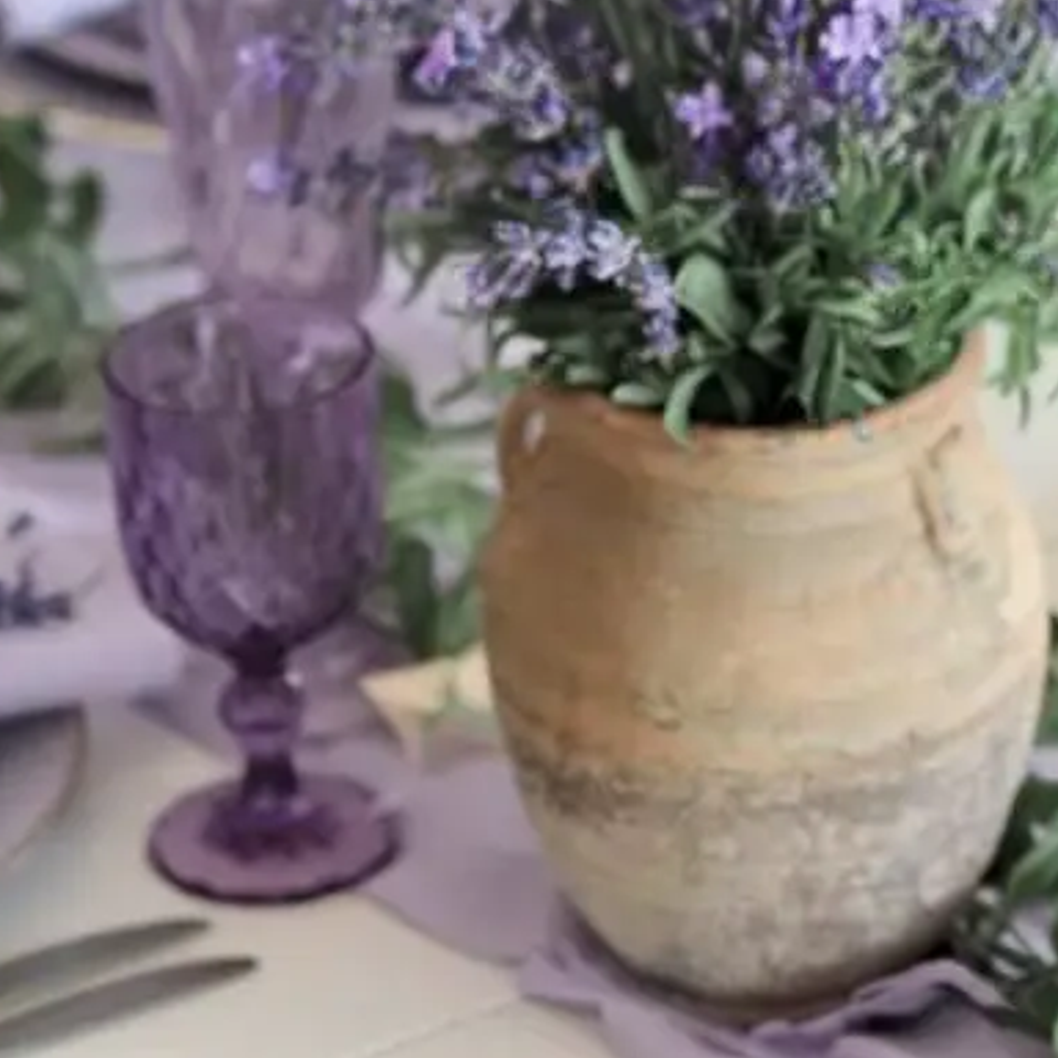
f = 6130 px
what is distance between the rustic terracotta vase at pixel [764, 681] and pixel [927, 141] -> The distance from the rustic terracotta vase at pixel [764, 681] to pixel [927, 141] is 16 centimetres.
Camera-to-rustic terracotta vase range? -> From the lens, the rustic terracotta vase is about 168 centimetres away.
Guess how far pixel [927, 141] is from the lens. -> The camera is separated from pixel [927, 141] by 163 centimetres.
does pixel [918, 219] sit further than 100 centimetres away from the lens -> yes
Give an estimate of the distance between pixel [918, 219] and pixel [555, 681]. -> The straight-line distance between pixel [918, 219] and pixel [555, 681] is 17 centimetres.
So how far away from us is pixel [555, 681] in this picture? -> The distance between the lens and pixel [555, 681] is 171 centimetres.
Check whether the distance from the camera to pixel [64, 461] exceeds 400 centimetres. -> no
